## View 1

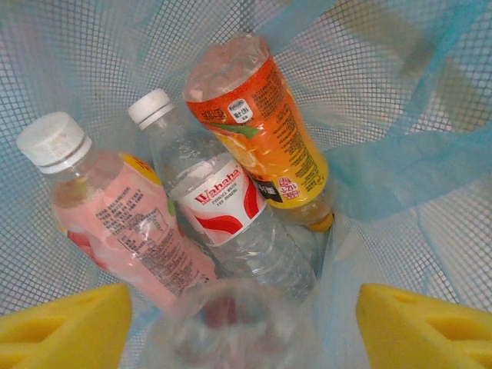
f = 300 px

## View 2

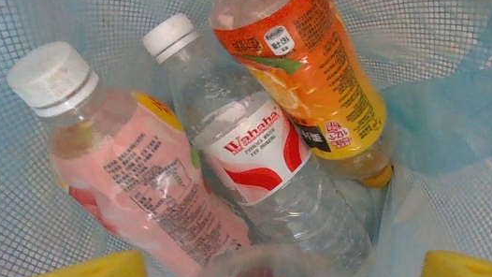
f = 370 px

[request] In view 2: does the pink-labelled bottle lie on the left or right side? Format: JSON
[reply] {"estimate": "left"}
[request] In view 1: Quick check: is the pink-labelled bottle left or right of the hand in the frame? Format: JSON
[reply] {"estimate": "left"}
